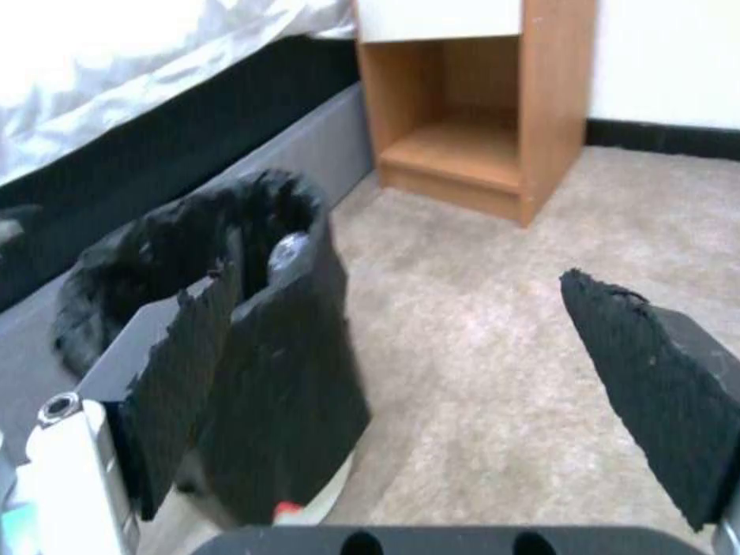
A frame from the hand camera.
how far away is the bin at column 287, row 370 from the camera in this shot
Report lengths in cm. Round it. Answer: 35
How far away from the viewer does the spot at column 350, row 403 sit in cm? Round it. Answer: 41
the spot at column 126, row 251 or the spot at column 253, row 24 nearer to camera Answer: spot at column 126, row 251
